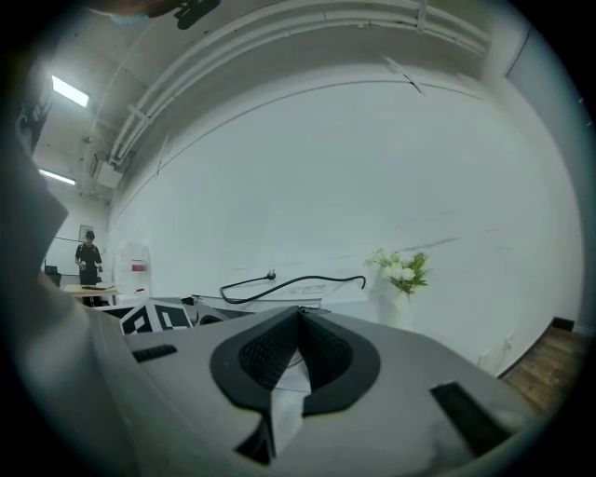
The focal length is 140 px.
[request] For this image, determine the depth of pixel x=314, y=172.
[reply] Relative to the camera, pixel x=314, y=172 sits at a depth of 64.6 centimetres.
[request] Camera distance of pixel x=398, y=227?
[reply] Relative to the camera, pixel x=398, y=227 sits at a depth of 50.8 centimetres.
[request] I'd like the distance from the camera to pixel x=351, y=168.
[reply] The photo places pixel x=351, y=168 at a depth of 60.0 centimetres.
[request] So how far away from us is pixel x=266, y=129 in this picture?
[reply] The depth of pixel x=266, y=129 is 79.0 centimetres.
[request] For this image, determine the depth of pixel x=409, y=290.
[reply] Pixel x=409, y=290 is at a depth of 35.3 centimetres.
